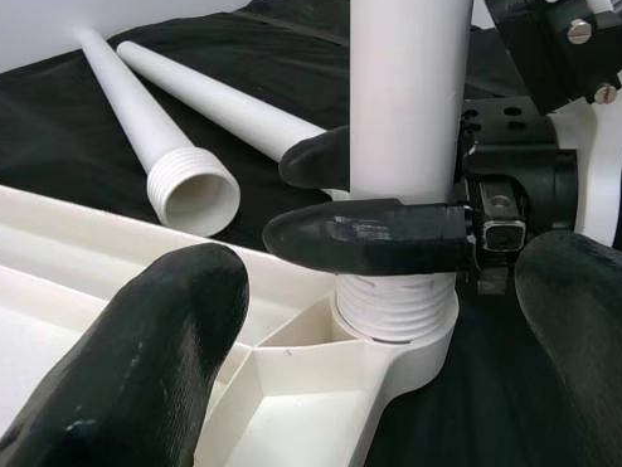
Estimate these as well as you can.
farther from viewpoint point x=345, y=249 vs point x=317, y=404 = point x=317, y=404
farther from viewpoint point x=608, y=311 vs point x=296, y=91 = point x=296, y=91
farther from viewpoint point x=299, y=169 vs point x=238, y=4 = point x=238, y=4
